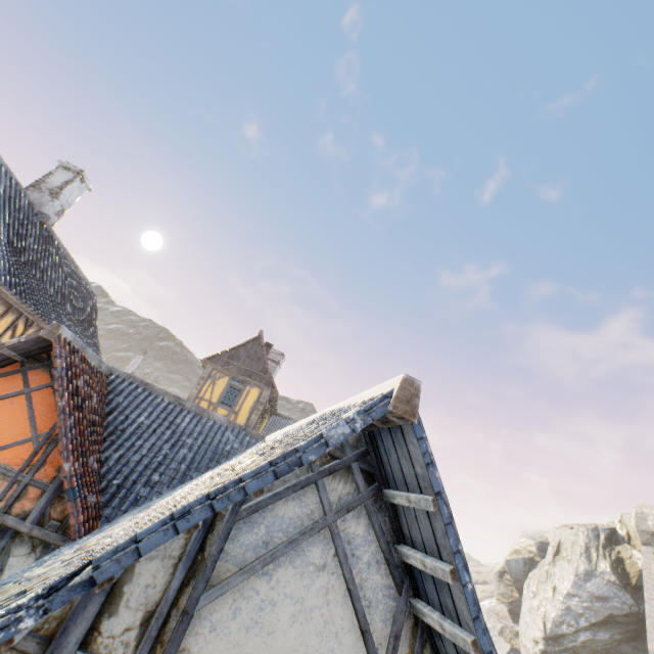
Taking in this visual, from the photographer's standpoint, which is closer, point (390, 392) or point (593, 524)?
point (390, 392)

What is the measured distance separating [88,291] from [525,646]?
44787 millimetres

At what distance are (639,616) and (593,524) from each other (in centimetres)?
1127

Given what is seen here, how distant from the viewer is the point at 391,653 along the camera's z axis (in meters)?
2.56

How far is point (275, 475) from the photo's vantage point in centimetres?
201

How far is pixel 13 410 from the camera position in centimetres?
586

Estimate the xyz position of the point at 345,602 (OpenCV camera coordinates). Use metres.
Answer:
(0.15, 2.21, 2.62)

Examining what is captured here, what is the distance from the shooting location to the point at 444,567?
7.41 feet

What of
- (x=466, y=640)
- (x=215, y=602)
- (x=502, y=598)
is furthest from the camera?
(x=502, y=598)

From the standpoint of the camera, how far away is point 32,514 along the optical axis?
540cm

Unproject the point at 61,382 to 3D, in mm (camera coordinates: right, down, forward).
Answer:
(-4536, 953, 5594)

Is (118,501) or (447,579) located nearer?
(447,579)

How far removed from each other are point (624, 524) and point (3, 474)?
4479 cm

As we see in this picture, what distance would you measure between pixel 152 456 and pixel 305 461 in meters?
6.83

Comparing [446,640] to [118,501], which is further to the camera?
[118,501]

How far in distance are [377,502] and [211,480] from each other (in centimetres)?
151

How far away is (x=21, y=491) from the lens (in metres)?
5.49

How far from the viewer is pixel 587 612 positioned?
26.8 meters

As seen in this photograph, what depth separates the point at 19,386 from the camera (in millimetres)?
6004

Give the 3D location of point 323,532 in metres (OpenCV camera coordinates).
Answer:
(-0.03, 1.73, 2.75)

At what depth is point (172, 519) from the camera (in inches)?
70.5

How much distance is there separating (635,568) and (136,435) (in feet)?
129

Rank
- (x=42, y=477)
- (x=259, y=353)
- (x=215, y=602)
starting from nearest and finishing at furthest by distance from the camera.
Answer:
(x=215, y=602)
(x=42, y=477)
(x=259, y=353)
